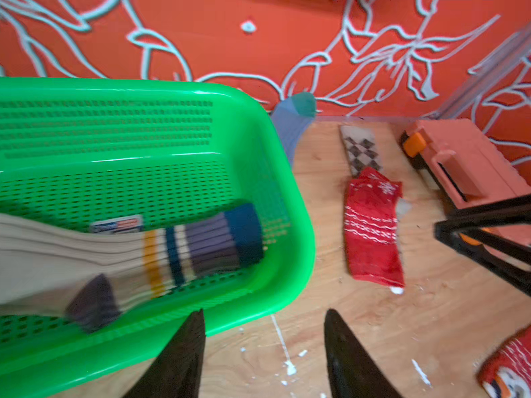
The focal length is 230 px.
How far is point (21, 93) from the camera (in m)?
0.224
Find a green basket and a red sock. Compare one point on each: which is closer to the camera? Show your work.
Green basket: pixel (67, 154), depth: about 28.0 cm
Red sock: pixel (372, 197), depth: about 36.3 cm
Compare the depths: 28.0 < 36.3
Closer to the camera: green basket
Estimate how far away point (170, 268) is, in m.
0.244
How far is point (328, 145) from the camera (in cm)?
43.8
